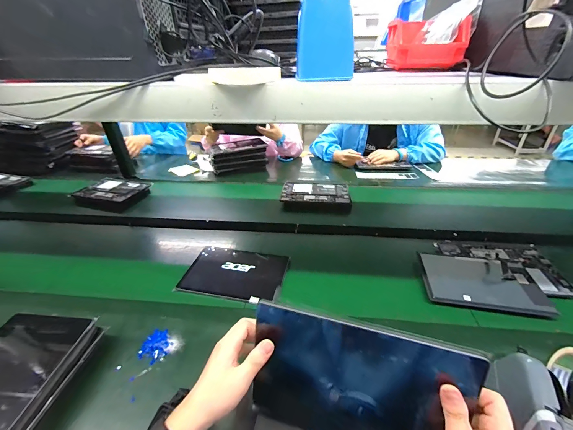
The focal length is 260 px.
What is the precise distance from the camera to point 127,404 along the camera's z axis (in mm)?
446

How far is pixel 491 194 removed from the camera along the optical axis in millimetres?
1080

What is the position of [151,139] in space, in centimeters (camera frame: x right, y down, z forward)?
(-76.1, -42.3, 147.1)

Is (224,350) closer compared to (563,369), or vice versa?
(224,350)

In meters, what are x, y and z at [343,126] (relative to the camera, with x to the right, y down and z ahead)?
(0.312, -0.480, 1.423)

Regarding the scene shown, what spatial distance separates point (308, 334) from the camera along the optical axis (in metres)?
0.61

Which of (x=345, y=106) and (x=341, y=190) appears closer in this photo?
(x=345, y=106)

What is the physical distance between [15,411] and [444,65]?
851mm

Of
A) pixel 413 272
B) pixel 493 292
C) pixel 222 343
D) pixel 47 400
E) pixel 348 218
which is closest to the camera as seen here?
pixel 222 343

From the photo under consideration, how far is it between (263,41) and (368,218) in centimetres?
65.5

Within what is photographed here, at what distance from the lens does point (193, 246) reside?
793 millimetres

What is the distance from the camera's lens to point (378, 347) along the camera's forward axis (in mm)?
577

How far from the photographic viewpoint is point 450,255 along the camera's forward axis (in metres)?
0.71

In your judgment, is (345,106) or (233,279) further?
(233,279)

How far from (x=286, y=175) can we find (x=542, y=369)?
1170 millimetres

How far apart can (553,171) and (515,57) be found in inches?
62.42

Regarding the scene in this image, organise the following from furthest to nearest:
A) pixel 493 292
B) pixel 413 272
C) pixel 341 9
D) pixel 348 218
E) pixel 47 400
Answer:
pixel 348 218 → pixel 413 272 → pixel 493 292 → pixel 47 400 → pixel 341 9

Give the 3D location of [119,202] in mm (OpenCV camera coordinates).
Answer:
(-662, -51, 1033)

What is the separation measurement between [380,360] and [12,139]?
1.81 metres

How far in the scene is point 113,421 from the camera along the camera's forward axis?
1.400ft

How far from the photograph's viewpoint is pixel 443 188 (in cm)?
110.8

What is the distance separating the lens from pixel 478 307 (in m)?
0.57

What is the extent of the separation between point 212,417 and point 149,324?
348mm
